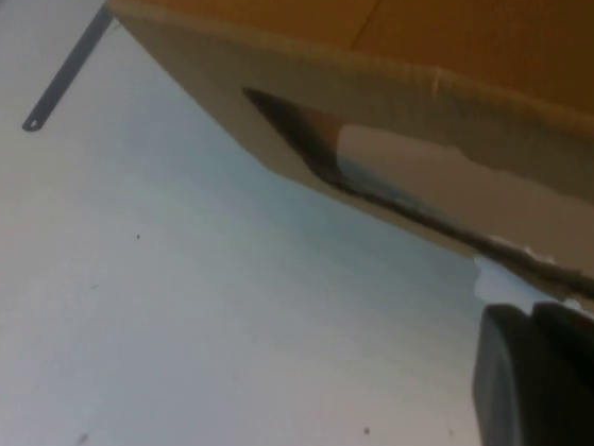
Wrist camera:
The scene depth at the thin metal strip @ <64, 76> is 684 millimeters.
Along the camera's viewing axis, the point at <135, 353> is 459 millimeters out.
From the lens, the point at <331, 354> is about 405 millimeters away.
The depth of the point at <583, 344> is 92 millimeters.
Between the point at <255, 405> and the point at <188, 140>, the one more in the foreground is the point at <255, 405>.
The point at <334, 229> is at a depth of 456 millimeters.
In this image, the depth of the point at <588, 338> is roughly 95 millimeters.
The distance separating the thin metal strip @ <64, 76> and the point at <135, 353> is roughly 361 millimeters.
